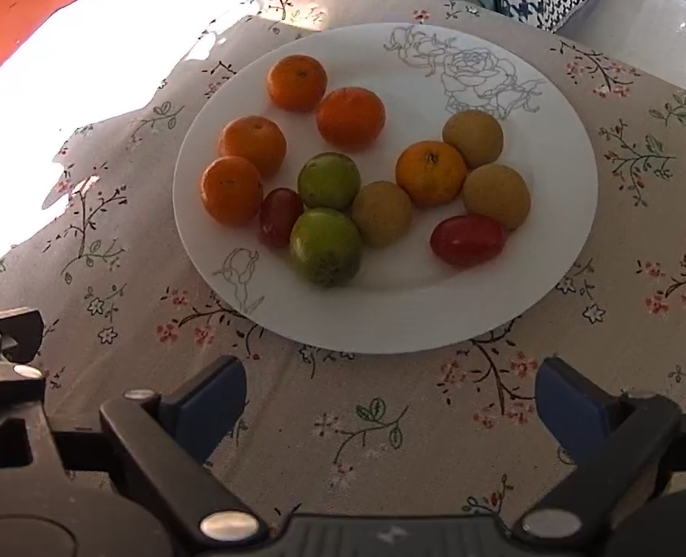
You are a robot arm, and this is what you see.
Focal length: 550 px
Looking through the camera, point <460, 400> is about 20.6 cm away.
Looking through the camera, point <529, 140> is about 25.4 cm away.
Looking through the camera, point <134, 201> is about 27.4 cm away.
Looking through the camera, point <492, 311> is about 20.8 cm away.
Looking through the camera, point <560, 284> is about 22.6 cm away.
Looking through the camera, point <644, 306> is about 21.6 cm away.
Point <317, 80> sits 26.8 cm from the camera.
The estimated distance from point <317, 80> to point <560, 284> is 15.6 cm.
